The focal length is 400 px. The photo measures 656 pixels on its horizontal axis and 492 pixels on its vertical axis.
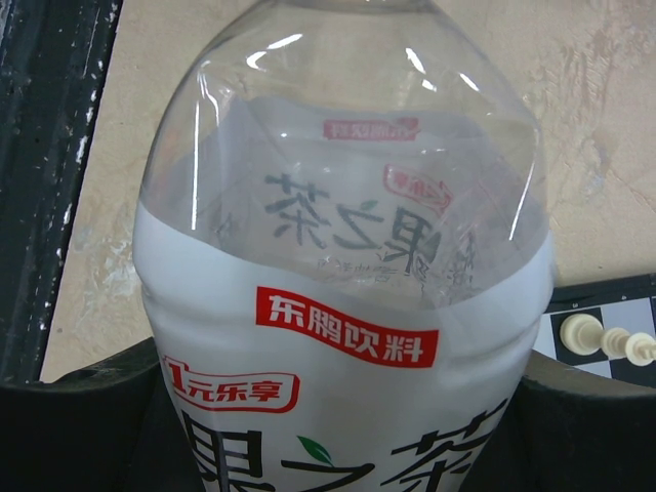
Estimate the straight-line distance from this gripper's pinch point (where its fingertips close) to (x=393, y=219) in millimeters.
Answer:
136

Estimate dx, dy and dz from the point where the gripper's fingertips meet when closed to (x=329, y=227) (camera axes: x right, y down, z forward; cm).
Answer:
(-0.3, -3.4, 11.7)

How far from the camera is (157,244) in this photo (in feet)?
0.197

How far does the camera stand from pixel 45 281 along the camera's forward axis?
0.254 m

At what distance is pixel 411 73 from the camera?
27.8 centimetres

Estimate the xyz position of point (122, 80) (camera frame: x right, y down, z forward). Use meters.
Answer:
(-0.142, -0.114, 0.265)

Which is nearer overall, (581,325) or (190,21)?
(581,325)

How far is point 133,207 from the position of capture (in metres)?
0.263

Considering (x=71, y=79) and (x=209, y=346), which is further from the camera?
(x=71, y=79)

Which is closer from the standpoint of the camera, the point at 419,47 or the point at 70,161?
the point at 70,161

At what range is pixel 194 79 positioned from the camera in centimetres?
26.1

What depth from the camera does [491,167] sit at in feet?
0.937

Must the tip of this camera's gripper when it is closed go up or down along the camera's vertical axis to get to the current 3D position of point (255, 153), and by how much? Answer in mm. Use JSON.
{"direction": "up", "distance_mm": 82}

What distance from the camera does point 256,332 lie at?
60mm

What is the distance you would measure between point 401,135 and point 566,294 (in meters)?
0.151

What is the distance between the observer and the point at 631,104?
0.290 meters

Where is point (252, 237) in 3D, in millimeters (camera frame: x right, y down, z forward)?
(-54, -10, 259)

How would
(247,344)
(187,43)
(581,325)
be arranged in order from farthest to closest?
(187,43) → (581,325) → (247,344)

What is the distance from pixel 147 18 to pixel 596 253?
35.0cm

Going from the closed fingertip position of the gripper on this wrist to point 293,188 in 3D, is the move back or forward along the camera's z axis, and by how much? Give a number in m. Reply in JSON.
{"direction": "forward", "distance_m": 0.116}

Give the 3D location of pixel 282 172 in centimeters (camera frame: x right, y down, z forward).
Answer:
(-3.5, -5.2, 26.4)

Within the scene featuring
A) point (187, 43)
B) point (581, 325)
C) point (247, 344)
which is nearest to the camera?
point (247, 344)

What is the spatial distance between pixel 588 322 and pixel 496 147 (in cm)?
13.1

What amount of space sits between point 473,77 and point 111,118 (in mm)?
249

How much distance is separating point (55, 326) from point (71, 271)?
3.7 centimetres

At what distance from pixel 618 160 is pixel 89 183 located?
14.44 inches

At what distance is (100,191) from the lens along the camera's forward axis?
26.2 centimetres
